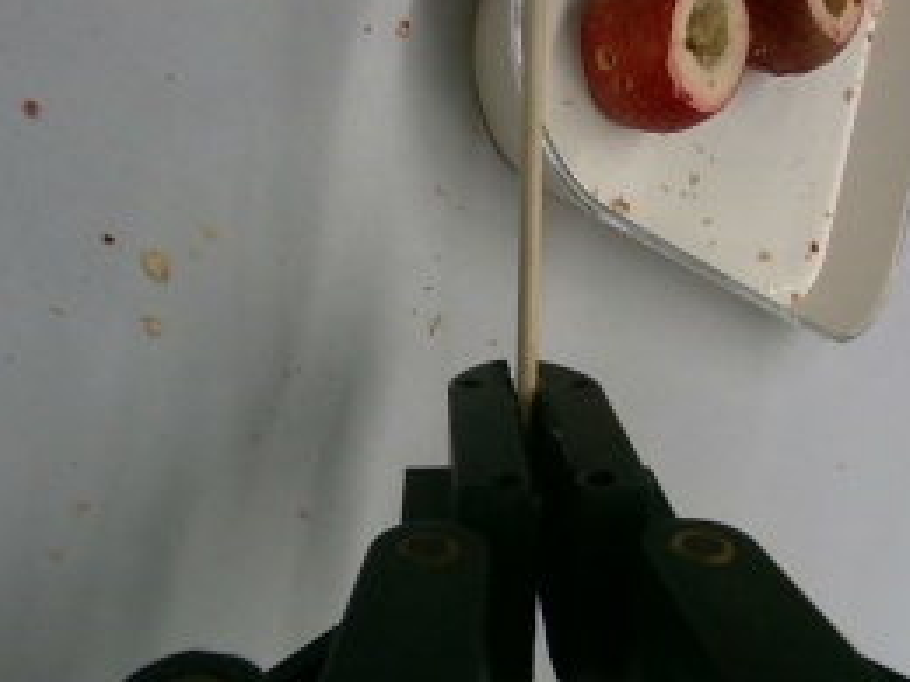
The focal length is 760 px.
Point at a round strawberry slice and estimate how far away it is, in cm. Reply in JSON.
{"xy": [663, 33], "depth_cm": 12.8}
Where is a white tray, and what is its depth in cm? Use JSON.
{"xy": [768, 194], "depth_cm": 19.0}
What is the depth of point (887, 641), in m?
0.295
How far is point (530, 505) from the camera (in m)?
0.075
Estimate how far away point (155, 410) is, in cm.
10.4
